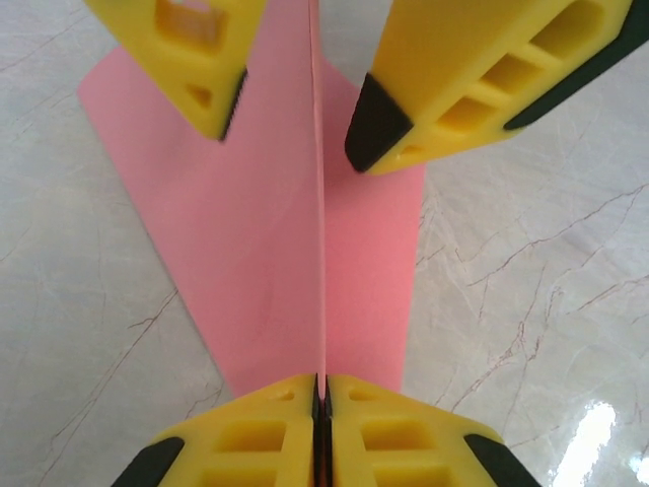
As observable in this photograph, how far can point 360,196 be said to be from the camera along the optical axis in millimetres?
135

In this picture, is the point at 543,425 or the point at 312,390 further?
the point at 543,425

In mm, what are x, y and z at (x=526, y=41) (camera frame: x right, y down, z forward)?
(36, -35, 69)

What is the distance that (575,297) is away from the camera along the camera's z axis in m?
0.122

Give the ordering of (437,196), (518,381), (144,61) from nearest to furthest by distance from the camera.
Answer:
(144,61)
(518,381)
(437,196)

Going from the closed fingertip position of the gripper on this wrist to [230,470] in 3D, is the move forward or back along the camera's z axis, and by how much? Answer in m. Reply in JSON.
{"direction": "back", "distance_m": 0.036}

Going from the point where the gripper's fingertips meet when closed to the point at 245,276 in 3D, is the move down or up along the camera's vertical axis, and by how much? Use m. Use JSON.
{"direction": "up", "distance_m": 0.026}

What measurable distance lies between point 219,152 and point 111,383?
81 mm

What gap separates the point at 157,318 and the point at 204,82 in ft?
0.241

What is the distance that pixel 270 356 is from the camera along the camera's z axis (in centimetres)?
11.2

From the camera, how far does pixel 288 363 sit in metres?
0.111

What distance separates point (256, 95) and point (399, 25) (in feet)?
0.237

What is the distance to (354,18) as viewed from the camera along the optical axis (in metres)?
0.179

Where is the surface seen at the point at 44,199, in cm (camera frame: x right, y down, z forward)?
(-9.3, -1.5, 13.3)

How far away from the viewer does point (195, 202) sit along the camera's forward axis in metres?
0.133

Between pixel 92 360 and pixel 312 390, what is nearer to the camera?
pixel 312 390

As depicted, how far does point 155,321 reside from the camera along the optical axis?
116 millimetres

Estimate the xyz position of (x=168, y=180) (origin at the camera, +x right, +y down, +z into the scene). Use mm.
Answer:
(-52, -22, 137)

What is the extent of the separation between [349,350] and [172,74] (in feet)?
0.268

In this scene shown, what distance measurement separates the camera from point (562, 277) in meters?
0.125

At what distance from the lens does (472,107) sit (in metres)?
0.090

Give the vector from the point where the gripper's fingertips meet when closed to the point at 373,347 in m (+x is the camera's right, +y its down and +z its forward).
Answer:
(0.015, -0.006, 0.021)

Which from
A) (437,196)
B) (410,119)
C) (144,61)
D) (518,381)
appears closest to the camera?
(144,61)

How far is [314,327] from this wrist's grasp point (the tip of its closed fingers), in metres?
0.025

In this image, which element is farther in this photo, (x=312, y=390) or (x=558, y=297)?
(x=558, y=297)

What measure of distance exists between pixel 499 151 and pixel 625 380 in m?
0.084

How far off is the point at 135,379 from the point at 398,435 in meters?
0.075
